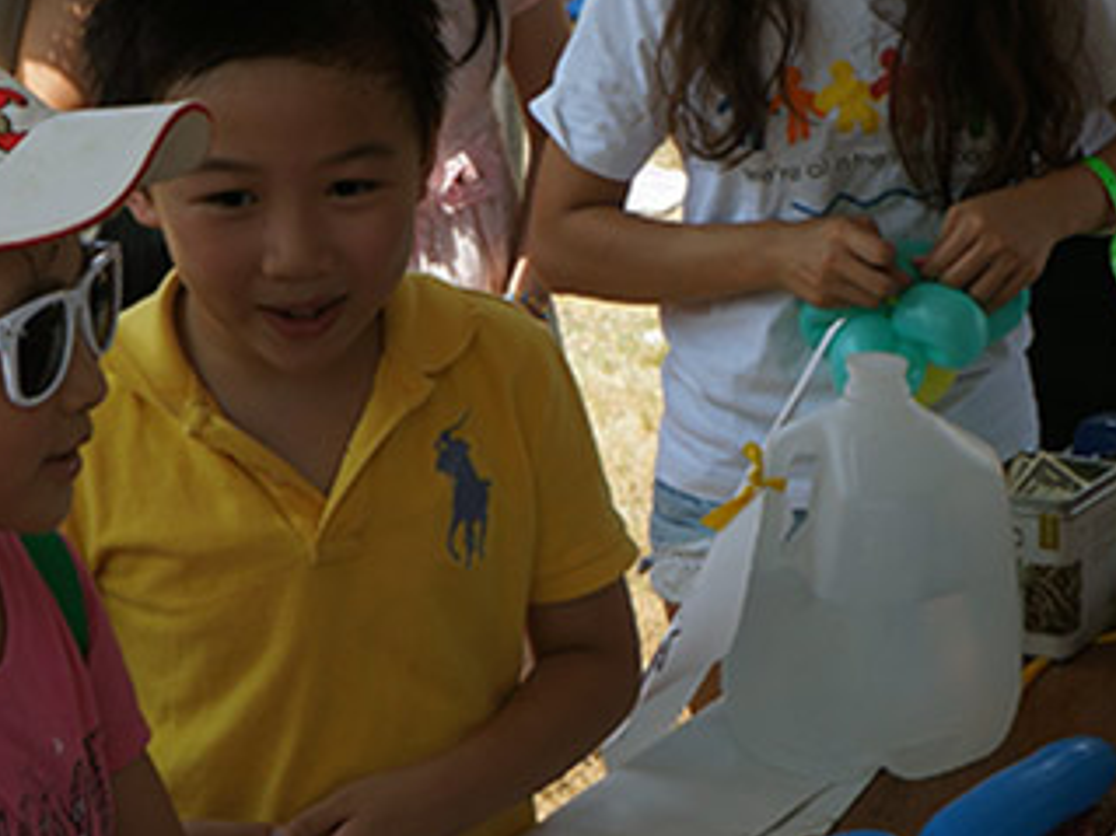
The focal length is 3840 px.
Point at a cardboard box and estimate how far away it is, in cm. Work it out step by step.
Position in the image: (1065, 547)
Endpoints: (1061, 452), (1068, 652)
Span in the image = √((1068 - 1061)² + (652 - 452)²) = 200 px
Actual span ≈ 11.1 cm
Depth = focal length · actual span / span in the image = 3840 · 11.1 / 200 = 213.1 cm
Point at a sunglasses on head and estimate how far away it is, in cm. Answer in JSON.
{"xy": [33, 330], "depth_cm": 174.2}
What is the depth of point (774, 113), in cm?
239.1
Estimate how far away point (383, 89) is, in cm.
200.3
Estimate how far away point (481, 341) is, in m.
2.13
